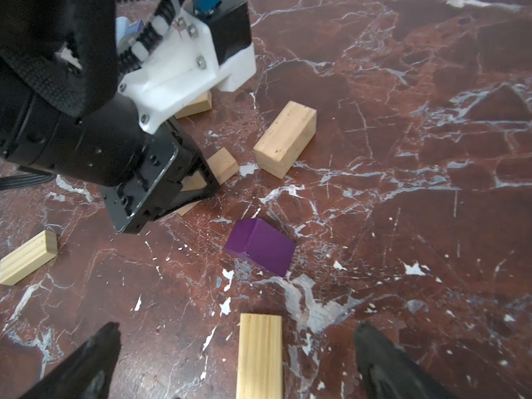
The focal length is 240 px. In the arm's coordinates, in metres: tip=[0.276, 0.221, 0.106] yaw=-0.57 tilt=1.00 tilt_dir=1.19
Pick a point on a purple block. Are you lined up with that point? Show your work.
Purple block: at (256, 243)
Where the gripper would land, going straight down: (266, 335)
Error right in the image ~ -0.002 m
Error up in the image ~ 0.058 m
Image right, in the arm's axes = (cos(yaw), sin(yaw)) = (cos(-0.57), sin(-0.57)) = (0.842, -0.540)
Image up, in the arm's axes = (-sin(yaw), cos(yaw)) = (0.540, 0.842)
Move = error right * image right + error up * image up = -0.002 * (0.842, -0.540) + 0.058 * (0.540, 0.842) = (0.030, 0.050) m
Goal = tip + move = (0.276, 0.221) + (0.030, 0.050) = (0.306, 0.271) m
Distance to move = sqrt(0.030**2 + 0.050**2) = 0.058 m
Lined up (within 0.02 m)? 0.058 >= 0.02, so no
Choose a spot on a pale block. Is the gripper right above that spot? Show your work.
Pale block: at (260, 332)
Where the gripper would land, going straight down: (266, 335)
Error right in the image ~ -0.004 m
Error up in the image ~ 0.002 m
Image right, in the arm's axes = (cos(yaw), sin(yaw)) = (cos(-0.57), sin(-0.57)) = (0.842, -0.540)
Image up, in the arm's axes = (-sin(yaw), cos(yaw)) = (0.540, 0.842)
Move = error right * image right + error up * image up = -0.004 * (0.842, -0.540) + 0.002 * (0.540, 0.842) = (-0.002, 0.004) m
Goal = tip + move = (0.276, 0.221) + (-0.002, 0.004) = (0.274, 0.225) m
Distance to move = sqrt((-0.002)**2 + 0.004**2) = 0.004 m
Lined up (within 0.02 m)? 0.004 < 0.02, so yes
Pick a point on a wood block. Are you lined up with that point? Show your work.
Wood block: at (281, 144)
Where the gripper would land, going straight down: (266, 335)
Error right in the image ~ 0.028 m
Error up in the image ~ 0.140 m
Image right, in the arm's axes = (cos(yaw), sin(yaw)) = (cos(-0.57), sin(-0.57)) = (0.842, -0.540)
Image up, in the arm's axes = (-sin(yaw), cos(yaw)) = (0.540, 0.842)
Move = error right * image right + error up * image up = 0.028 * (0.842, -0.540) + 0.140 * (0.540, 0.842) = (0.099, 0.103) m
Goal = tip + move = (0.276, 0.221) + (0.099, 0.103) = (0.375, 0.324) m
Distance to move = sqrt(0.099**2 + 0.103**2) = 0.143 m
Lined up (within 0.02 m)? 0.143 >= 0.02, so no
